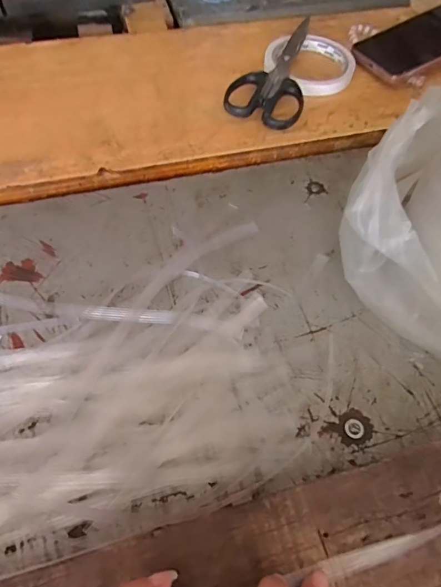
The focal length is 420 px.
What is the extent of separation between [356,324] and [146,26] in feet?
1.375

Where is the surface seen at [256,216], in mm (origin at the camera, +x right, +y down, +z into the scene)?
(31, -66, 364)

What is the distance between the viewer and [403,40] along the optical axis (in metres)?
0.514

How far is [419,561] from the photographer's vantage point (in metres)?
0.199

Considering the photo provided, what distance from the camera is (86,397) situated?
10.57 inches

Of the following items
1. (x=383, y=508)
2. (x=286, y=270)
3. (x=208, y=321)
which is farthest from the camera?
(x=286, y=270)

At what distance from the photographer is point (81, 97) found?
0.414 metres

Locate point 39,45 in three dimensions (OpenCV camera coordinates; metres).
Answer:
(-0.197, -0.270, 0.461)

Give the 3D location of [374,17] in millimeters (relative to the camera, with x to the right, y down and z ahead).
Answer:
(191, -343, 525)

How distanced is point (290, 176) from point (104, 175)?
16.9 centimetres

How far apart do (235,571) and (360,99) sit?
0.428 metres

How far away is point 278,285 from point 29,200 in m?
0.226

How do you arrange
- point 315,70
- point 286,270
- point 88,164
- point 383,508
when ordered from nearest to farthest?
point 383,508 < point 286,270 < point 88,164 < point 315,70

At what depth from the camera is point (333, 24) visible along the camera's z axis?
0.522m

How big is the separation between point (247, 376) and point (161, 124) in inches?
10.07

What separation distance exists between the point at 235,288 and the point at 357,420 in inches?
4.85

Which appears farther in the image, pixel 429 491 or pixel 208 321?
pixel 208 321

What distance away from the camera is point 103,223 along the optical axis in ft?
1.156

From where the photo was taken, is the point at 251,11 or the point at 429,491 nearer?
the point at 429,491

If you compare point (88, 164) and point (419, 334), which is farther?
point (88, 164)

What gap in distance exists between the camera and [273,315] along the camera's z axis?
31.5 centimetres

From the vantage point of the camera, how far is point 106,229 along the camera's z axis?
0.349 meters

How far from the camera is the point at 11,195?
0.359m
